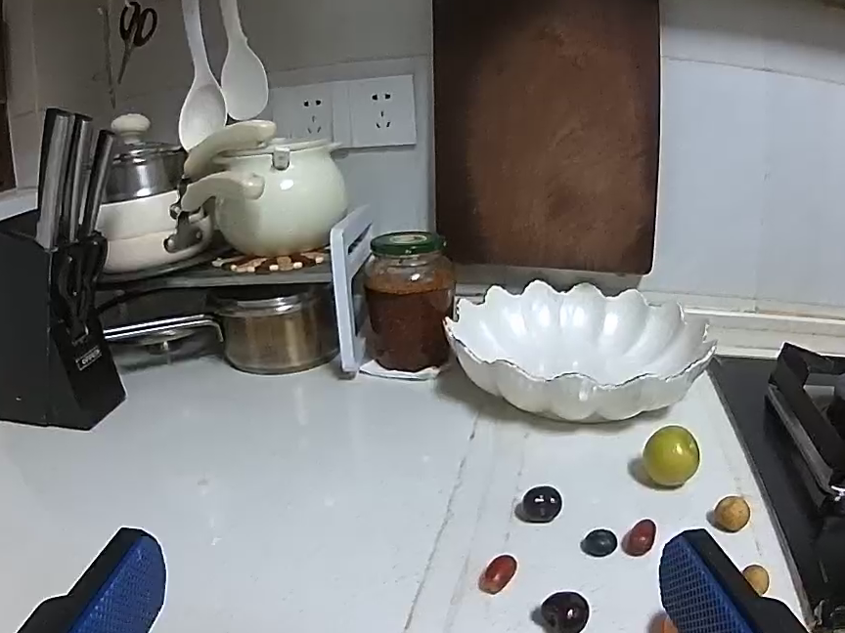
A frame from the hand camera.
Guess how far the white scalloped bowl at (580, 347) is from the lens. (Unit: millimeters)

Roughly 699 millimeters.

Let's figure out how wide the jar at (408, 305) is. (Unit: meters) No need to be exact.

Around 0.09 meters across.

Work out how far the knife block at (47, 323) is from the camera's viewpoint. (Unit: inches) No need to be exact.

I'd say 21 inches.

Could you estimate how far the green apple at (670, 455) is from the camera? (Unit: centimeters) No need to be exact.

Close to 43 centimeters.

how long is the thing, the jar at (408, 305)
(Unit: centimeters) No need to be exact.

I make the jar at (408, 305) about 16 centimeters.

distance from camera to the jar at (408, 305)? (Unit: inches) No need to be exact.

It's roughly 25 inches from the lens.

